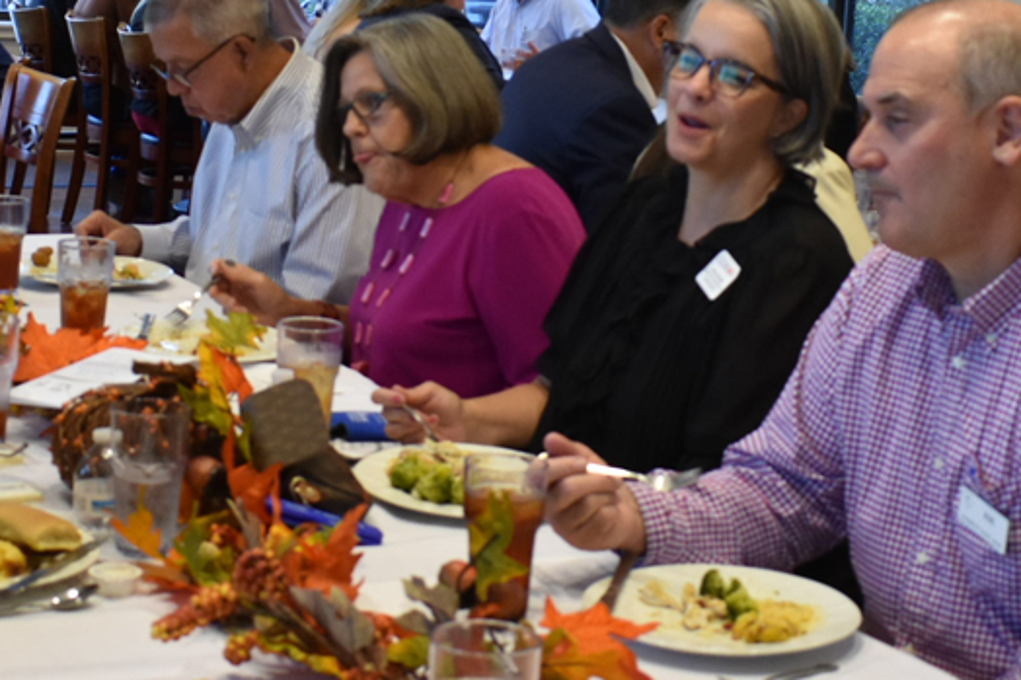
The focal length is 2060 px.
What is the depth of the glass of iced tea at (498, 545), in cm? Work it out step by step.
Opposite edges: (502, 449), (502, 619)
Real size: about 15.4 cm
Apparent size = 619 - 449 = 170 px
Depth = focal length * real size / apparent size = 2060 * 15.4 / 170 = 186.6 cm
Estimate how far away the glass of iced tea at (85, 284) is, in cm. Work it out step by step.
Opposite edges: (86, 234), (82, 331)
Real size: about 14.9 cm
Apparent size = sqrt((86 - 82)^2 + (331 - 234)^2) = 97 px
Depth = focal length * real size / apparent size = 2060 * 14.9 / 97 = 316.4 cm
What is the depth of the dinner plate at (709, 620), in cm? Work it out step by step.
Opposite edges: (615, 604), (861, 618)
Real size: about 24.3 cm
Apparent size = sqrt((861 - 615)^2 + (618 - 604)^2) = 246 px
Depth = focal length * real size / apparent size = 2060 * 24.3 / 246 = 203.5 cm
